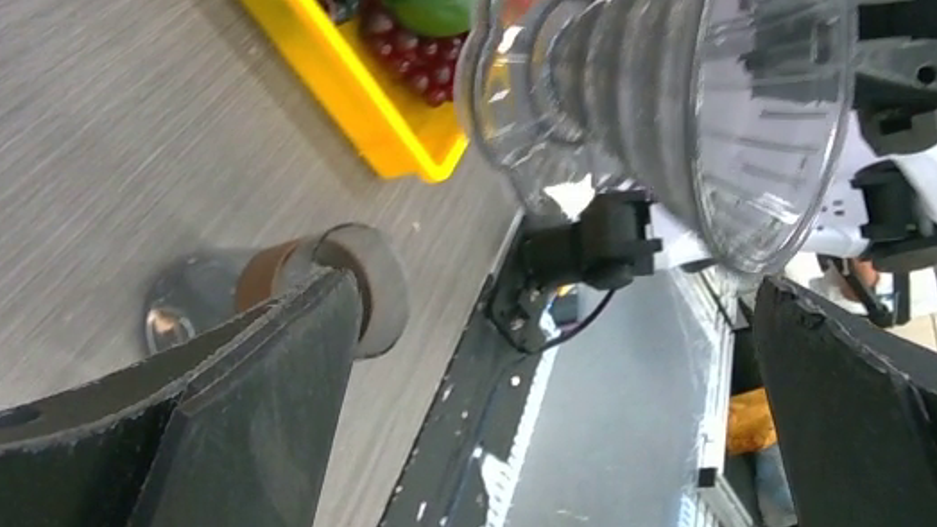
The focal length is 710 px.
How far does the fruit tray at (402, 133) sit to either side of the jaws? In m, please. left by 0.119 m
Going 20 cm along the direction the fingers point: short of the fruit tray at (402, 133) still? yes
